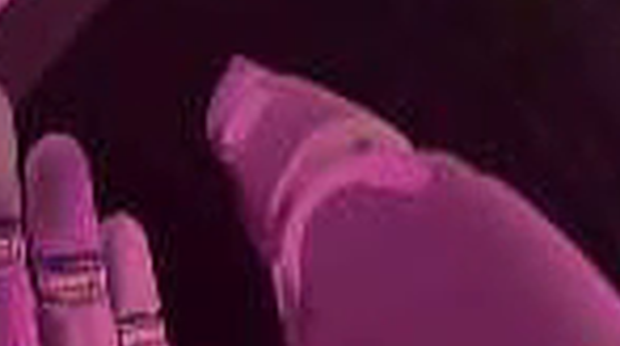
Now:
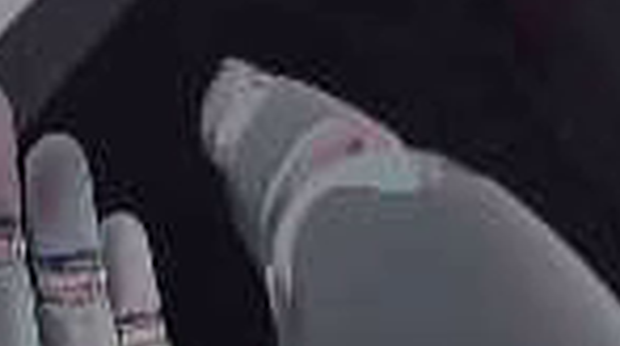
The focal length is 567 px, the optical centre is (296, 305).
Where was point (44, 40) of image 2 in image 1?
out of view
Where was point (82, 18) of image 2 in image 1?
[32, 46]
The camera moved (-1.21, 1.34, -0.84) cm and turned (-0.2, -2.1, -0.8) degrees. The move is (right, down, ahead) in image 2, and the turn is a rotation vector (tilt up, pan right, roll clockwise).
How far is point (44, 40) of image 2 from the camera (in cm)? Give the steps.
In image 1: out of view, so can't triangulate
Depth: about 27.5 cm
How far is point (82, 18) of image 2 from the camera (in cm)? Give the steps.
In image 1: (32, 46)
Lens distortion: too large to triangulate
Depth: about 30.4 cm
